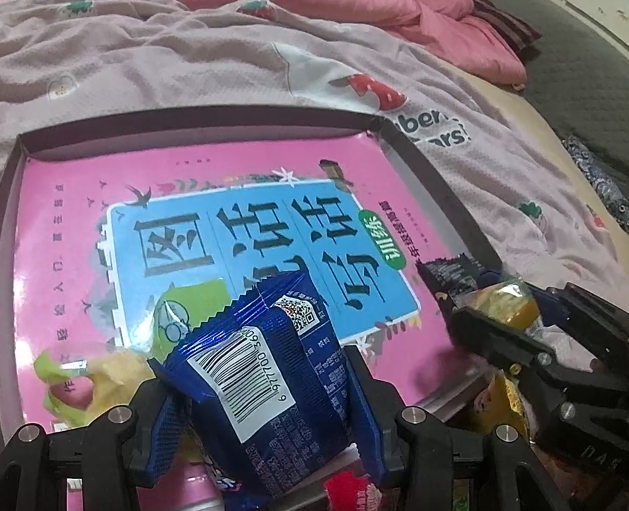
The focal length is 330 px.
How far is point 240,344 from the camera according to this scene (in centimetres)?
8.7

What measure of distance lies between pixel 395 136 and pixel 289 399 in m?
0.256

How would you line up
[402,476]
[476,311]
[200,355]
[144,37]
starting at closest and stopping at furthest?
[402,476]
[200,355]
[476,311]
[144,37]

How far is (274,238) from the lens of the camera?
0.188 m

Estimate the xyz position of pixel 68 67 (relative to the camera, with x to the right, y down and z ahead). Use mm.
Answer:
(-229, -189, 209)

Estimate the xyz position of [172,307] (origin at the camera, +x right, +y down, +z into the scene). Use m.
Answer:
(-0.060, 0.022, 0.128)

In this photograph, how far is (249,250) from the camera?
0.177 metres

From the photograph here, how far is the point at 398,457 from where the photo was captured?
66mm

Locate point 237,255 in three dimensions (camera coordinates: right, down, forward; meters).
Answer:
(-0.042, 0.000, 0.173)

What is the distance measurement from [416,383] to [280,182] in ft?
0.505

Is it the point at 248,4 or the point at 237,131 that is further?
the point at 248,4

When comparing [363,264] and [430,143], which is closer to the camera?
[363,264]

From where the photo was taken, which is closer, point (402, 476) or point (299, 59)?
point (402, 476)

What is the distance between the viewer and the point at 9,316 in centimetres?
10.0

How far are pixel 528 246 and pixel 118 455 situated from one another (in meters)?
0.374

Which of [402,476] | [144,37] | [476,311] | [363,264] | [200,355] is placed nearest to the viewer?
[402,476]

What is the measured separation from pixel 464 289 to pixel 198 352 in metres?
0.171

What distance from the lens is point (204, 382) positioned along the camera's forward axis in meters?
0.078

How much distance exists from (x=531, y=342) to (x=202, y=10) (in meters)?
0.514

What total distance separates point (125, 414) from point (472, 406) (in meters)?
0.145

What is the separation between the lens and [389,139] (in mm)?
283

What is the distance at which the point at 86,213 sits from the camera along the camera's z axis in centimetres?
15.1

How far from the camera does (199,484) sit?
10.1 centimetres
